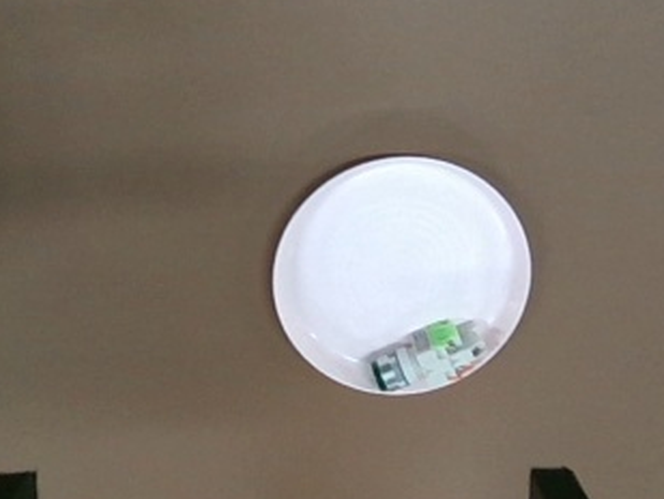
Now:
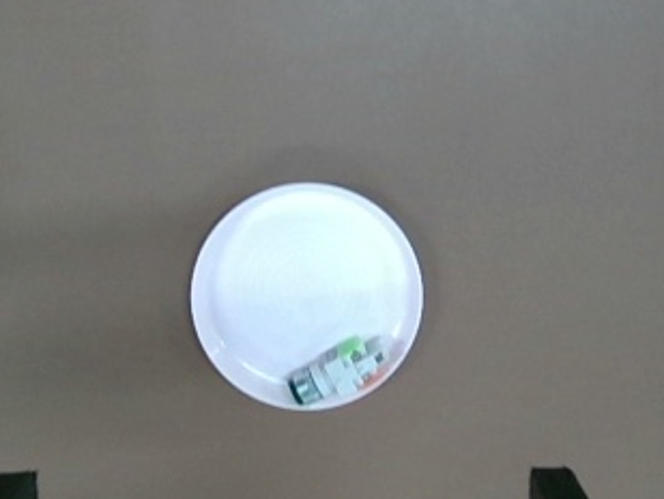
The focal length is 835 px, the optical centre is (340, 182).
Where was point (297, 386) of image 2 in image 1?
[382, 371]
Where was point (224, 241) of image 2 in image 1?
[314, 214]
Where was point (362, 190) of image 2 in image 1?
[471, 165]
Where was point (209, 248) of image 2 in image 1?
[297, 222]
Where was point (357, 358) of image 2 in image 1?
[453, 349]
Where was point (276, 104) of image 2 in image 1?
[388, 59]
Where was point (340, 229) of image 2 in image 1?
[446, 206]
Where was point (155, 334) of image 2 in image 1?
[226, 303]
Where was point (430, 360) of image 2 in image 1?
[523, 349]
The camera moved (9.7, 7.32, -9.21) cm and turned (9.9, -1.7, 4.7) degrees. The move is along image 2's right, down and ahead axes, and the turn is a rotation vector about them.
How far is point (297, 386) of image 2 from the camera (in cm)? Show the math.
Same point in image 1: (382, 371)
Lens distortion: small
Without the rotation = (382, 371) rotated by (-9.9, 1.7, -4.7) degrees = (432, 525)
Disparity in y = 525 - 386 = 139 px
Pixels from centre = 525 - 182 = 343 px
Depth = (focal length * move down - pixels from centre * move ahead) / disparity = (835 * 7.32 - 343 * (-9.21)) / 139 = (6112.2 - (-3159.03)) / 139 = 9271.23 / 139 = 66.7 cm
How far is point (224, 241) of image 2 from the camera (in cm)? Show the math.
Same point in image 1: (314, 214)
Lens distortion: small
Without the rotation = (314, 214) rotated by (-9.9, 1.7, -4.7) degrees = (347, 362)
Disparity in x = 347 - 224 = 123 px
Pixels from centre = 347 - 340 = 7 px
Depth = (focal length * move right - pixels from centre * move ahead) / disparity = (835 * 9.7 - 7 * (-9.21)) / 123 = (8099.5 - (-64.47)) / 123 = 8163.97 / 123 = 66.4 cm
